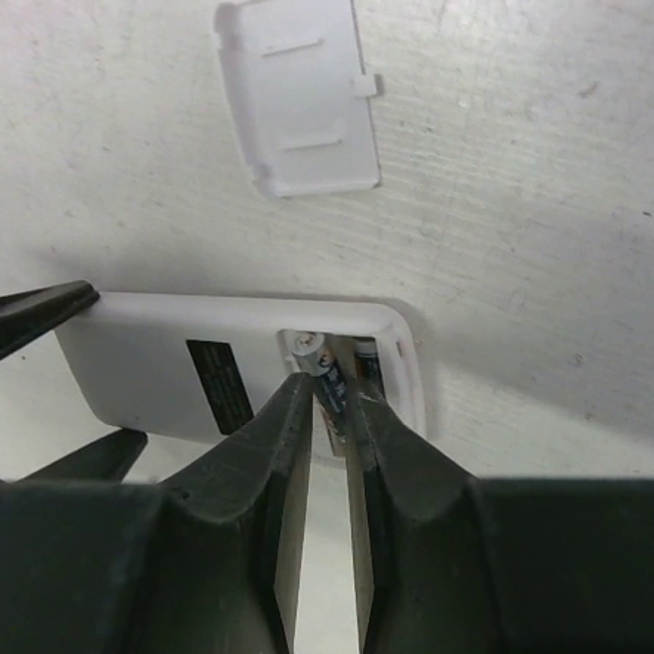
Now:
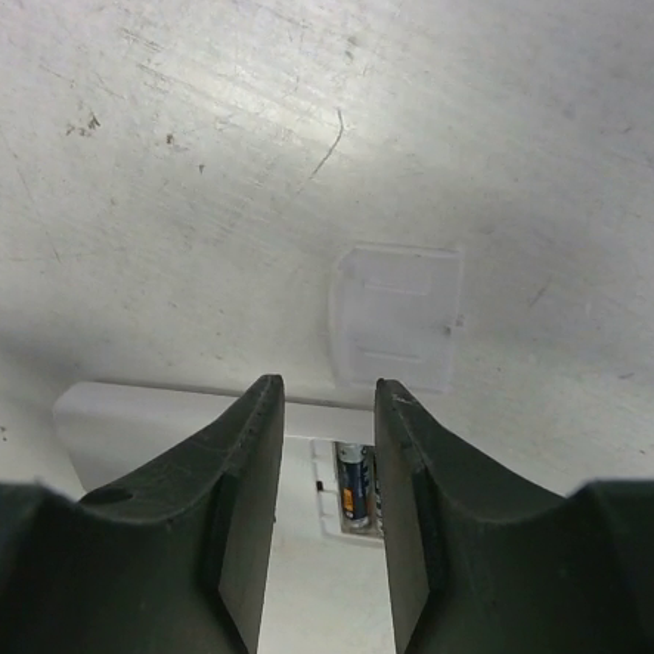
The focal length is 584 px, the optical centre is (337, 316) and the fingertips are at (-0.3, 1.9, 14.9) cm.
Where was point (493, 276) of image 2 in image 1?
out of view
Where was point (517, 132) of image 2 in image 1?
out of view
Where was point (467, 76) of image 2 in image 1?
out of view
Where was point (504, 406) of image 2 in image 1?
[450, 186]
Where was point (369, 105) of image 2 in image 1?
out of view
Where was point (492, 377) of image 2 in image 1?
[425, 144]
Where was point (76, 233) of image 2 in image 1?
[18, 93]
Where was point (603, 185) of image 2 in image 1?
out of view
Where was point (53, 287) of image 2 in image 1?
[17, 162]
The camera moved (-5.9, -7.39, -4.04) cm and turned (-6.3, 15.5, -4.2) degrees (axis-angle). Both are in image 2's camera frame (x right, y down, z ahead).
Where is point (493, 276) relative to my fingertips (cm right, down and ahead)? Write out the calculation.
Match in image 1: out of view, so can't triangulate
Depth ≈ 15.7 cm
Right of the camera = (x − centre x) × depth ÷ focal length = (493 − 337) × 15.7 ÷ 584 = 4.2 cm
Down from the camera = (y − centre y) × depth ÷ focal length = (276 − 316) × 15.7 ÷ 584 = -1.1 cm
Offset = (right, down, depth) − fingertips = (4.2, -1.1, 15.7) − (-0.3, 1.9, 14.9) = (4.5, -3.0, 0.8) cm
If I closed now, would that point be between the fingertips? no
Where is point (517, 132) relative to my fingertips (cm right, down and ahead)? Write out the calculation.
Match in image 1: out of view, so can't triangulate
Depth ≈ 13.7 cm
Right of the camera = (x − centre x) × depth ÷ focal length = (517 − 337) × 13.7 ÷ 584 = 4.2 cm
Down from the camera = (y − centre y) × depth ÷ focal length = (132 − 316) × 13.7 ÷ 584 = -4.3 cm
Offset = (right, down, depth) − fingertips = (4.2, -4.3, 13.7) − (-0.3, 1.9, 14.9) = (4.5, -6.2, -1.2) cm
If I closed now, would that point be between the fingertips? no
